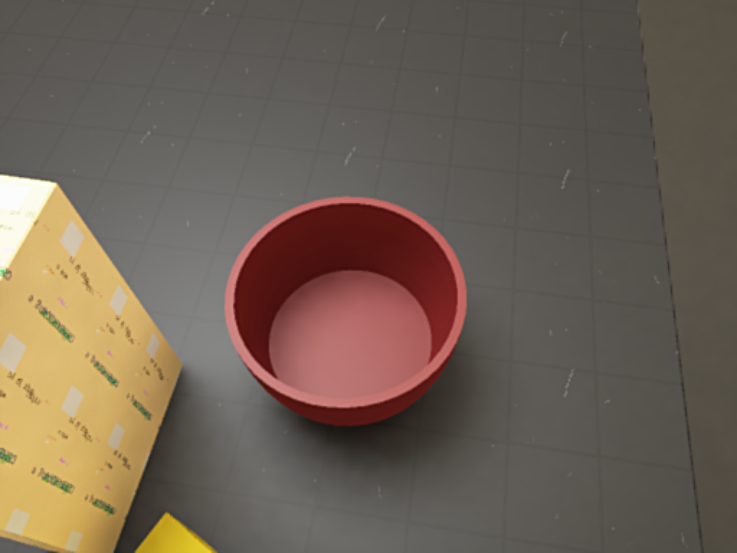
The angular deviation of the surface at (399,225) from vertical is 3 degrees.
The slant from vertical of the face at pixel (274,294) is 15 degrees.
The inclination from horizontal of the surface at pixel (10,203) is 0 degrees.
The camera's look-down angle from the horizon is 58 degrees.
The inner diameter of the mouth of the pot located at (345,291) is 120mm.
